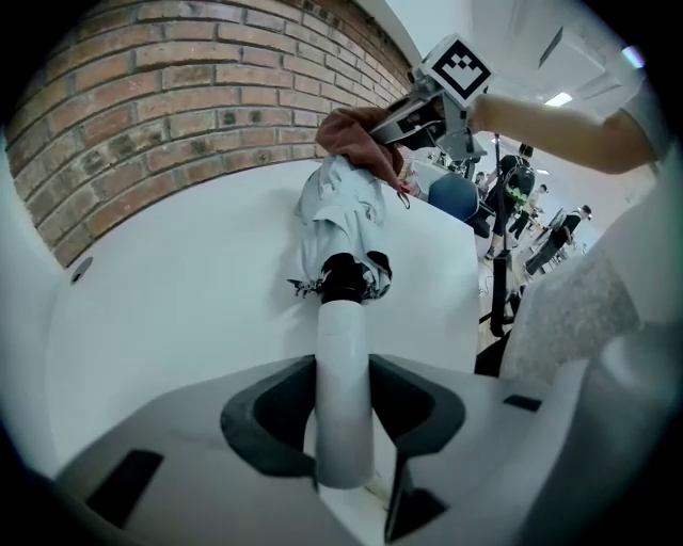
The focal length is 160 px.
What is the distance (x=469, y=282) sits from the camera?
206mm

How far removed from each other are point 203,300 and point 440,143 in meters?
0.35

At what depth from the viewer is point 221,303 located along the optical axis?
0.13 metres

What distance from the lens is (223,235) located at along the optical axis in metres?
0.19

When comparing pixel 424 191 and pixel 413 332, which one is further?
pixel 424 191

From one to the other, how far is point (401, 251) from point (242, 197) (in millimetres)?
305

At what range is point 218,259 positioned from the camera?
0.525ft

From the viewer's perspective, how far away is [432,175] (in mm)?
1558

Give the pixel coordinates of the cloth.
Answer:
(358,139)

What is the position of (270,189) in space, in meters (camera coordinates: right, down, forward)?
(-0.156, -0.182, 0.304)

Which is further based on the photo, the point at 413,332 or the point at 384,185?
the point at 384,185

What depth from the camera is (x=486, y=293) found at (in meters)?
1.39

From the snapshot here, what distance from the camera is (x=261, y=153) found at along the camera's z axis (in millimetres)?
393

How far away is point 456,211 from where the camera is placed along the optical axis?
3.602 feet

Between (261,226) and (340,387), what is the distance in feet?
0.72

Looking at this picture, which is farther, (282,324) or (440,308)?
(440,308)

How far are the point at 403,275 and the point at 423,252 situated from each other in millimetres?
74

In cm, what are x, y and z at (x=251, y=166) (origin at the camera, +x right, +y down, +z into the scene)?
(-27.6, -32.3, 39.3)
